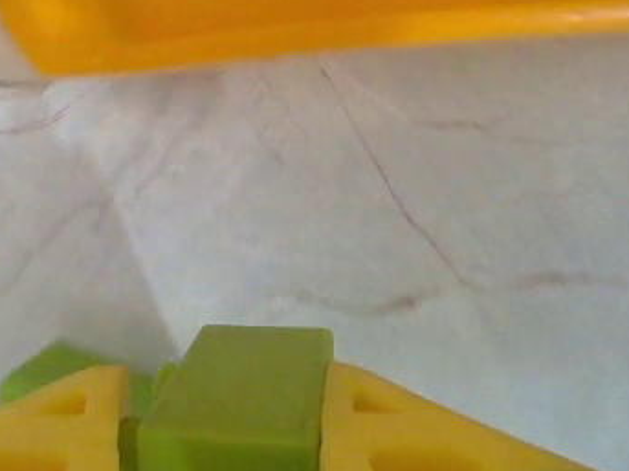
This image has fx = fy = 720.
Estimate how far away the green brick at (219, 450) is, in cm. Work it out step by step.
True size ≈ 1.8 cm
Opposite edges: (134, 450), (320, 450)
Apparent size = 320 - 134 = 186 px
Depth = focal length × true size / apparent size = 720 × 1.8 / 186 = 7.0 cm
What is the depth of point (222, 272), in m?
0.134
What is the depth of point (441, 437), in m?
0.070
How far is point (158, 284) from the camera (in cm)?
13.8
